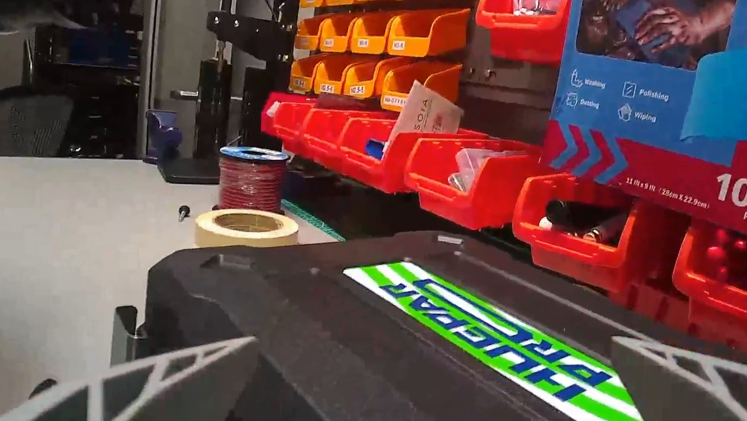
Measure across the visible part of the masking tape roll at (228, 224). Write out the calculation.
Actual size ≈ 11.3 cm
Edge pixels: (196, 227), (298, 227)
Apparent size = 298 − 196 = 102 px
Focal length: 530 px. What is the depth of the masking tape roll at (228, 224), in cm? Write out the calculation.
Distance = focal length × actual size / apparent size = 530 × 11.3 / 102 = 58.7 cm
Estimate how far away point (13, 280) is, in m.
0.409
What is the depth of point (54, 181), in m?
0.722
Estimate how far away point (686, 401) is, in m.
0.084
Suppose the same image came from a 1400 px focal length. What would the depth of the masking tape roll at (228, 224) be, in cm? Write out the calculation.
Distance = focal length × actual size / apparent size = 1400 × 11.3 / 102 = 155.1 cm
